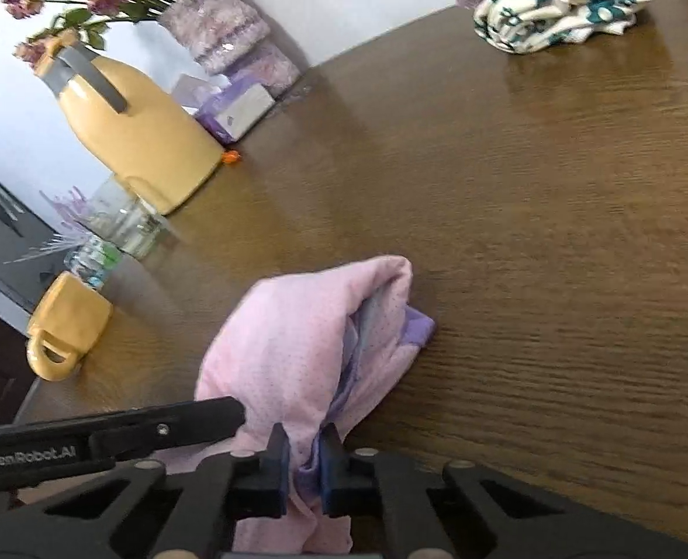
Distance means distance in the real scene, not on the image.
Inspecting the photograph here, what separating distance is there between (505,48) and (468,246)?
0.679 ft

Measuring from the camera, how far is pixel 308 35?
653mm

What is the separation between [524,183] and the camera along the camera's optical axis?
199 mm

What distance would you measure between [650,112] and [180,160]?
0.550 metres

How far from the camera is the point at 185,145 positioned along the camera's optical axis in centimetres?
56.1

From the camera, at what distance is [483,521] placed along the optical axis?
65 mm

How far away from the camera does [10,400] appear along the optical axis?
303.4cm

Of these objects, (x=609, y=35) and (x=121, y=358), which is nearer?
(x=609, y=35)

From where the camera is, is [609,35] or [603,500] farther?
[609,35]

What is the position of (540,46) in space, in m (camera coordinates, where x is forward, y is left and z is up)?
(0.271, -0.151, 0.179)

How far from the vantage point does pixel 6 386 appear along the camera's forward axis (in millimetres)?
3017

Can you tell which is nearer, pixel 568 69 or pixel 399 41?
pixel 568 69

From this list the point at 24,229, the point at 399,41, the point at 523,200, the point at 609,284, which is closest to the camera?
the point at 609,284

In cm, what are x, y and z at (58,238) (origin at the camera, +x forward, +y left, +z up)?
(225.9, 174.4, 30.0)

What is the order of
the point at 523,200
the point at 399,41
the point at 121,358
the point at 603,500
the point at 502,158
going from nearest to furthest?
the point at 603,500
the point at 523,200
the point at 502,158
the point at 121,358
the point at 399,41

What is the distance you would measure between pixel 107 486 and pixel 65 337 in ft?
1.520

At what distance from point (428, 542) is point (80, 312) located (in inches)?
20.19

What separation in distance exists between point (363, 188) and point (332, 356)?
17.7cm

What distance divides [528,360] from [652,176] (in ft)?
0.342

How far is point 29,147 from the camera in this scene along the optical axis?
4.965 feet

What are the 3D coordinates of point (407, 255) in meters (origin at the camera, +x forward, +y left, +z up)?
(0.218, -0.032, 0.012)

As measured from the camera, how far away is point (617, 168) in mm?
167

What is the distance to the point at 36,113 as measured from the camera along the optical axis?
123.6 centimetres
